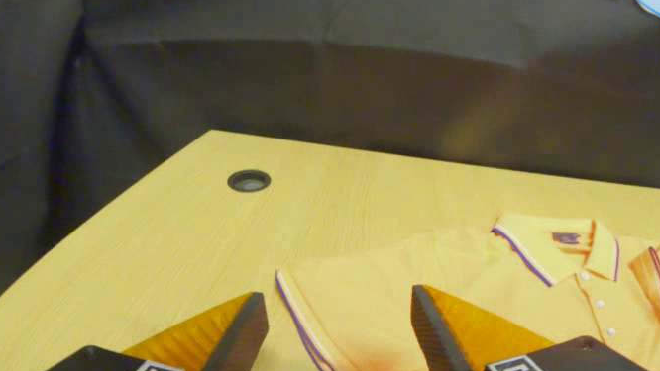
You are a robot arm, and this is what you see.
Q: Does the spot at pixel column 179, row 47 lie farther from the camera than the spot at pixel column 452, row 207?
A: yes
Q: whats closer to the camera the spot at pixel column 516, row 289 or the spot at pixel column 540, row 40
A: the spot at pixel column 516, row 289
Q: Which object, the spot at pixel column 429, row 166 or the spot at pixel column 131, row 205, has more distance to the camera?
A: the spot at pixel column 429, row 166
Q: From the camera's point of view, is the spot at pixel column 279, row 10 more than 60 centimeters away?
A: no
